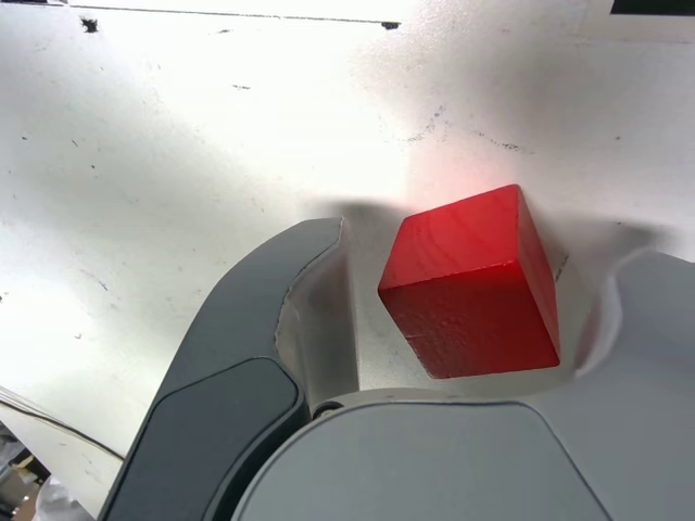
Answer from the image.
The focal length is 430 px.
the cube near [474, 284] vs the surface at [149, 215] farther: the surface at [149, 215]
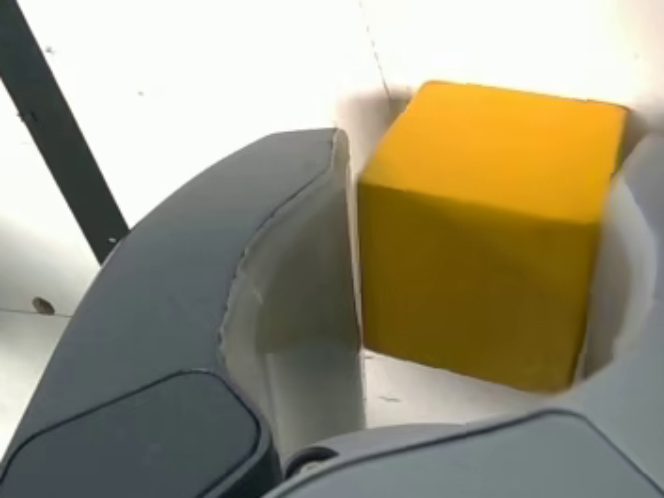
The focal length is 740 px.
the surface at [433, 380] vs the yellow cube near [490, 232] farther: the surface at [433, 380]
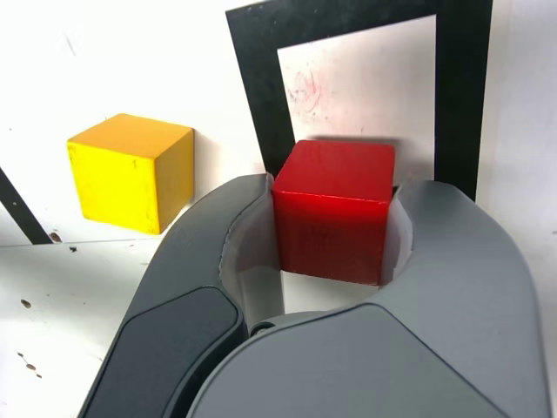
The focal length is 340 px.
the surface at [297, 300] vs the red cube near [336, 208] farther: the surface at [297, 300]
